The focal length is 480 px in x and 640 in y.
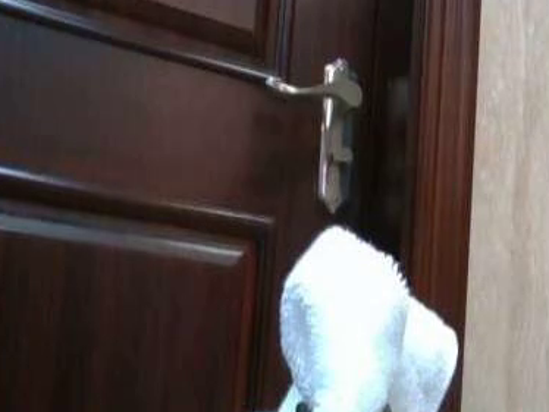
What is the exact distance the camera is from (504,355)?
0.540 metres

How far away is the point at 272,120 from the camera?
0.610 metres

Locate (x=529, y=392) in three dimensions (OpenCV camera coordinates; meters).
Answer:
(0.309, 0.169, 0.543)

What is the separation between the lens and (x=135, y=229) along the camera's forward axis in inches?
22.09

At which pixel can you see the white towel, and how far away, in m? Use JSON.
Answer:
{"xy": [351, 358], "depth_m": 0.180}

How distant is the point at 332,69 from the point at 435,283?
0.821 ft

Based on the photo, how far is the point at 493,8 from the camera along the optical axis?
58.4 cm

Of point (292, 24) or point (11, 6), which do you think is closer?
point (11, 6)

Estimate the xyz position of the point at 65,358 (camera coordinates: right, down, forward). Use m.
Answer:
(-0.226, 0.125, 0.533)

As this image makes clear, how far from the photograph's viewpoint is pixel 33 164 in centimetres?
54.1

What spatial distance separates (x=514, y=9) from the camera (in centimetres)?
59.1

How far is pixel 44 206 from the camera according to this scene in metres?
0.541

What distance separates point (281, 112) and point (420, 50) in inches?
6.99

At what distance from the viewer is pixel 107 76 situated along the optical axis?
56.9 centimetres

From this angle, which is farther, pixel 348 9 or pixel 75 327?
pixel 348 9

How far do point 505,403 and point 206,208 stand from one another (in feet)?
1.303

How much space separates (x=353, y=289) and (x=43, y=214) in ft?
1.472
